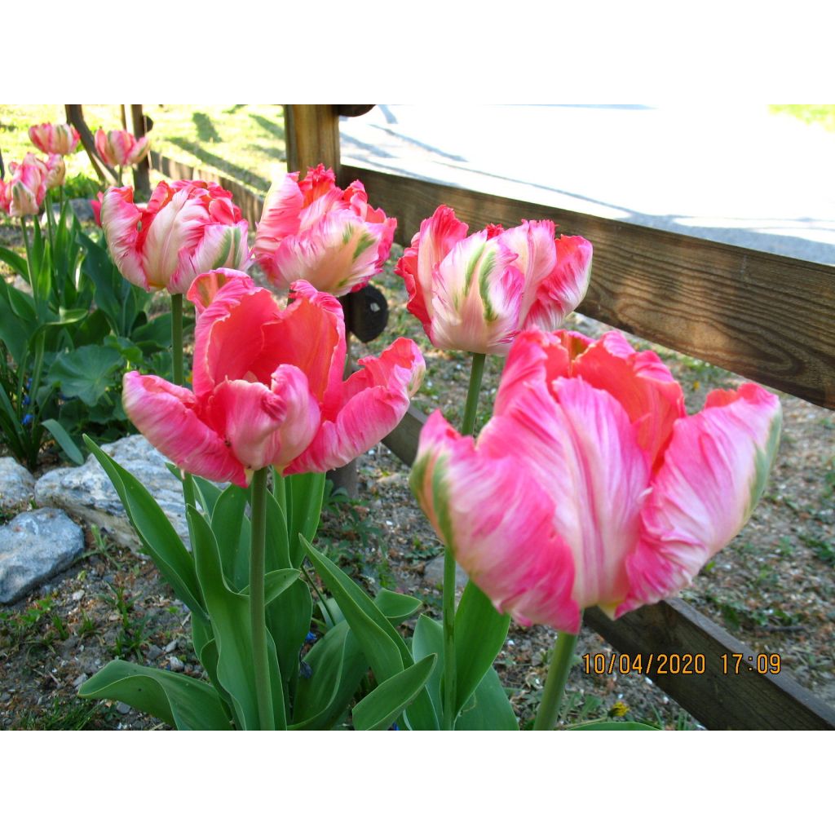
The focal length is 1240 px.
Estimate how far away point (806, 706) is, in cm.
68.6
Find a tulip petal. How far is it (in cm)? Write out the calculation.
Location: (704, 490)
Endpoints: (619, 616), (762, 388)
Apparent size = √((762 − 619)² + (616 − 388)²) = 269 px
Actual size ≈ 7.9 cm
Distance = focal length × actual size / apparent size = 1240 × 7.9 / 269 = 36.4 cm
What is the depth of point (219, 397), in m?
0.426
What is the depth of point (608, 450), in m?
0.363
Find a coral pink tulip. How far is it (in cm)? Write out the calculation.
Location: (594, 479)
Endpoints: (429, 517), (777, 437)
Apparent size = √((777 − 429)² + (517 − 437)²) = 357 px
Actual size ≈ 10.5 cm
Distance = focal length × actual size / apparent size = 1240 × 10.5 / 357 = 36.5 cm
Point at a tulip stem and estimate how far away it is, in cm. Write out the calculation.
Location: (259, 599)
Endpoints: (257, 472), (262, 730)
Apparent size = √((262 − 257)² + (730 − 472)²) = 258 px
Actual size ≈ 10.0 cm
Distance = focal length × actual size / apparent size = 1240 × 10.0 / 258 = 48.1 cm
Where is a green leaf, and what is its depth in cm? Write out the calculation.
Location: (231, 630)
Endpoints: (189, 507), (278, 729)
Apparent size = √((278 − 189)² + (729 − 507)²) = 239 px
Actual size ≈ 10.9 cm
Distance = focal length × actual size / apparent size = 1240 × 10.9 / 239 = 56.6 cm
